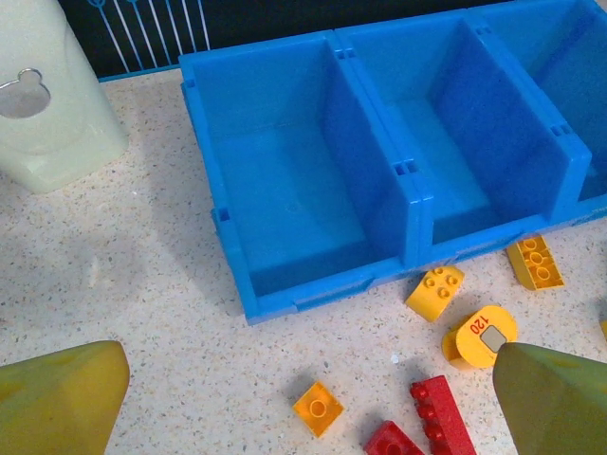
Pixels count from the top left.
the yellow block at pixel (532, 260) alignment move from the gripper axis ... right by 9.0 inches; down by 5.0 inches
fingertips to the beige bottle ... 14.2 inches
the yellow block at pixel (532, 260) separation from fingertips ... 14.4 inches
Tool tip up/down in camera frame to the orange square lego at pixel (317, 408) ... down
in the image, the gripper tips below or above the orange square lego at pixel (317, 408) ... above
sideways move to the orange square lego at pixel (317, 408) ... right by 0.3 inches
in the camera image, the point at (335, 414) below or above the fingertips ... below
